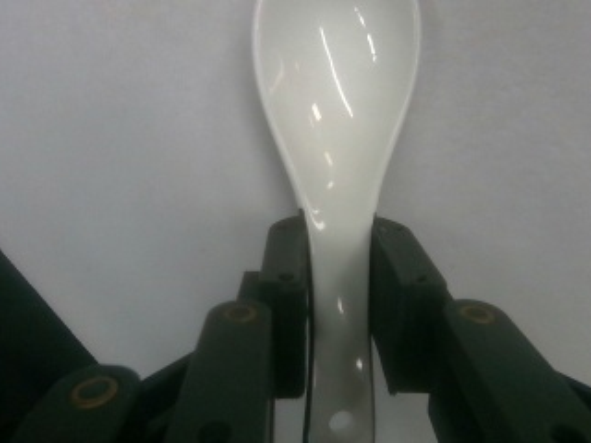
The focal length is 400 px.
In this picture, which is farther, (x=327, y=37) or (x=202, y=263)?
(x=202, y=263)

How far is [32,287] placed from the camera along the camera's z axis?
0.123 m

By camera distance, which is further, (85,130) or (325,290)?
(85,130)

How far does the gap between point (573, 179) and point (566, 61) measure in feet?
0.113

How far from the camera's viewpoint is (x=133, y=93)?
11.7cm

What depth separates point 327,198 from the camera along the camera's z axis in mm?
87

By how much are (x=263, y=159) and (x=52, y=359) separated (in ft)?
0.294

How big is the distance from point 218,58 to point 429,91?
0.202 feet

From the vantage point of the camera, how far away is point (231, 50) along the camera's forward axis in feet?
0.379

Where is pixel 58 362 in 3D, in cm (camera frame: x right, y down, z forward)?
(-7.3, 4.4, 12.4)

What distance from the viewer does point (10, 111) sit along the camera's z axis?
118 mm

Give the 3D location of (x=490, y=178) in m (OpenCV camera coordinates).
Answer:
(0.058, -0.013, 0.117)

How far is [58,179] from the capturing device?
0.119m

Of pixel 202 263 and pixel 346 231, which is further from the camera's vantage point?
pixel 202 263

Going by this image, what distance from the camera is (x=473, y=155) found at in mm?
117

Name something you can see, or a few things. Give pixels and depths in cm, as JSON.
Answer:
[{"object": "glossy white ceramic spoon", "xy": [337, 120], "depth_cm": 8.8}]

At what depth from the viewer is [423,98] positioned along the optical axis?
0.116 metres

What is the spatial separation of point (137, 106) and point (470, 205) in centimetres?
10.2
